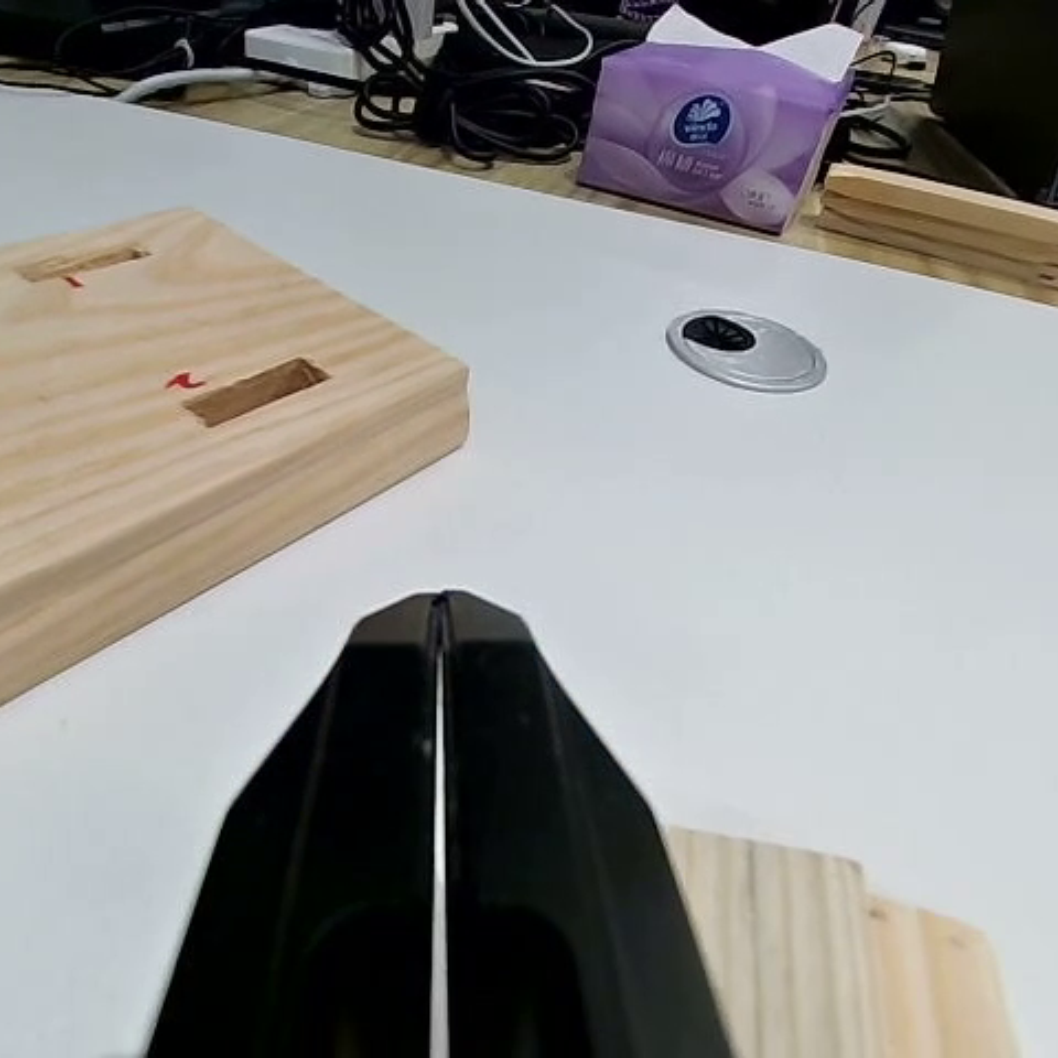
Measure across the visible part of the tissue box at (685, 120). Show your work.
Actual size ≈ 12.1 cm
Edges: (596, 98), (821, 154)
Apparent size = √((821 - 596)² + (154 - 98)²) = 232 px
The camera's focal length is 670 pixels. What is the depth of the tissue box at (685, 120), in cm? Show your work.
Distance = focal length · actual size / apparent size = 670 · 12.1 / 232 = 34.9 cm
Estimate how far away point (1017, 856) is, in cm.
12.2
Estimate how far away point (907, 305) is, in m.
0.29
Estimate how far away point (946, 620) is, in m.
0.16
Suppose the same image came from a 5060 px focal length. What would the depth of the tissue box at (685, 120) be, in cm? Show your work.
Distance = focal length · actual size / apparent size = 5060 · 12.1 / 232 = 263.9 cm
